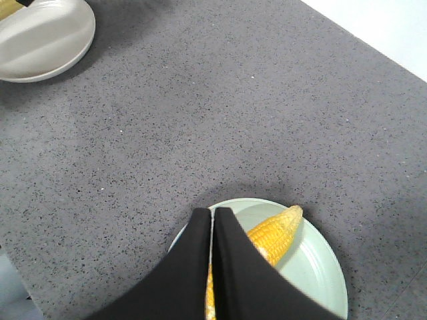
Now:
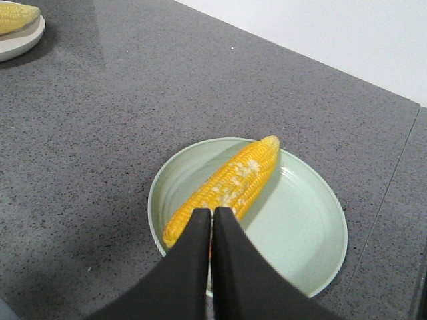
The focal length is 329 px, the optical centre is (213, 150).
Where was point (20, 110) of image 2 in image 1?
[71, 137]
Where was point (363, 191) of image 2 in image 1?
[388, 269]
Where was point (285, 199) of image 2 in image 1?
[296, 273]
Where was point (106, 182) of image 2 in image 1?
[134, 229]
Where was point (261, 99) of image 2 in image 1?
[308, 128]
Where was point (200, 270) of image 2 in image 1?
on the gripper
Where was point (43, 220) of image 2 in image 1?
[83, 264]
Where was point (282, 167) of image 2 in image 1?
[303, 237]
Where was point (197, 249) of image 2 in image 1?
on the gripper
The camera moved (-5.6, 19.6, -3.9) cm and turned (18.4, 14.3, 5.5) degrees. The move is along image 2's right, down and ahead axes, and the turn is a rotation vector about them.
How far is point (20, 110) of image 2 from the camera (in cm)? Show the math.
Match in image 1: (71, 137)
Lens distortion: small
Corrected for the turn = (71, 137) rotated by (-18.4, -14.3, -5.5) degrees = (-48, 274)
Shift in y = 274 - 110 = 164 px
Pixels from centre = 274 - 150 = 124 px
Depth = (focal length * move down - pixels from centre * move ahead) / shift = (329 * 19.6 - 124 * (-3.9)) / 164 = (6448.4 - (-483.6)) / 164 = 6932 / 164 = 42.3 cm
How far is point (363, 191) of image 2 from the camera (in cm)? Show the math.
Match in image 1: (388, 269)
Lens distortion: small
Corrected for the turn = (388, 269) rotated by (-18.4, -14.3, -5.5) degrees = (329, 371)
Shift in y = 371 - 191 = 180 px
Pixels from centre = 371 - 150 = 221 px
Depth = (focal length * move down - pixels from centre * move ahead) / shift = (329 * 19.6 - 221 * (-3.9)) / 180 = (6448.4 - (-861.9)) / 180 = 7310.3 / 180 = 40.6 cm
